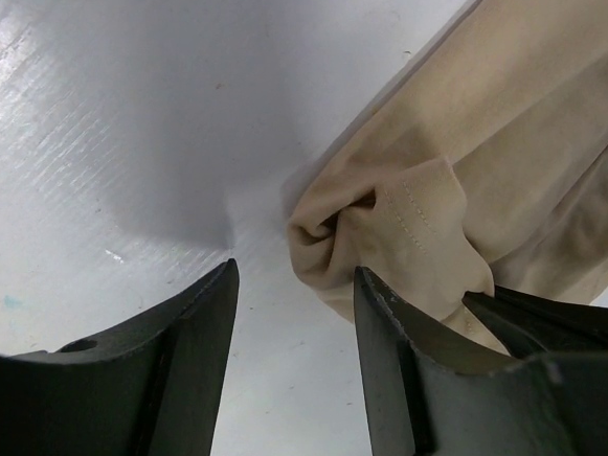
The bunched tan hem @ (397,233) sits 15.0 centimetres from the camera.
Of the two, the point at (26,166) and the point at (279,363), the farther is the point at (279,363).
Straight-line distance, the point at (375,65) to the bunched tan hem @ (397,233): 6.0 centimetres.
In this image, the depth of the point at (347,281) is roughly 16.9 centimetres.
